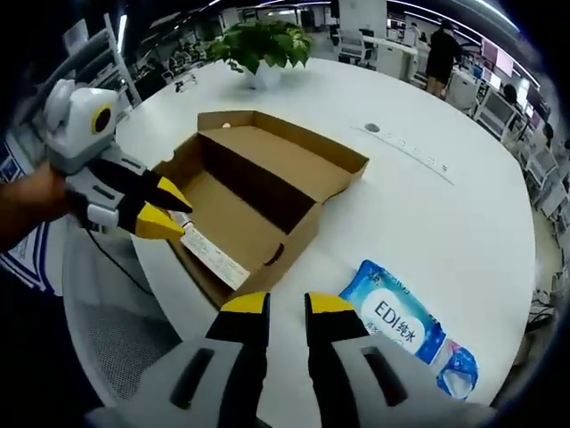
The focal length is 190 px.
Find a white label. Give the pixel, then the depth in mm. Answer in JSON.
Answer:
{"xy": [214, 257], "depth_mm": 209}

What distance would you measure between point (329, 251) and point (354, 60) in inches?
136.86

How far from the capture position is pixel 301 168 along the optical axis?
27.6cm

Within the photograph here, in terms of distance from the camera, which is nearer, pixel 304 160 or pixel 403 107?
pixel 304 160

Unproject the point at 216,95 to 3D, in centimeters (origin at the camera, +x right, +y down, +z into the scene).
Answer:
(-29.0, -48.4, 64.5)

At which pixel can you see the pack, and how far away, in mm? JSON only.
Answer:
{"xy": [403, 323], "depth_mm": 161}

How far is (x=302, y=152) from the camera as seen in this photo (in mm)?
341

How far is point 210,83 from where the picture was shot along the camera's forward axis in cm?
78.9

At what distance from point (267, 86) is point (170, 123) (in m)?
0.408

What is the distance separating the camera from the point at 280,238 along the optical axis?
0.280 metres

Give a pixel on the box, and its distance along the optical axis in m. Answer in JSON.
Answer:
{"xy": [258, 192], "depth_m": 0.293}

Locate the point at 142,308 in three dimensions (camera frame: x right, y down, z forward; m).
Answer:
(-0.258, 0.175, 0.228)

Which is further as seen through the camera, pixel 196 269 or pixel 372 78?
pixel 372 78

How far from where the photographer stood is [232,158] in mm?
285

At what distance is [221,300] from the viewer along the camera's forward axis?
16.5 centimetres

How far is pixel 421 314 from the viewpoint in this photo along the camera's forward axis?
16.2cm

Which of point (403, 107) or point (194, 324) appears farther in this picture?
point (403, 107)

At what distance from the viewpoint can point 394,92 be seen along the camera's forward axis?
53.8cm

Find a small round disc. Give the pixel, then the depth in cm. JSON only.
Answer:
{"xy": [372, 127], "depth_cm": 40.8}

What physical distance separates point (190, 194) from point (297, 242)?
10.26 inches

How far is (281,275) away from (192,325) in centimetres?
16.1

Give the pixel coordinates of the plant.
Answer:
(263, 45)
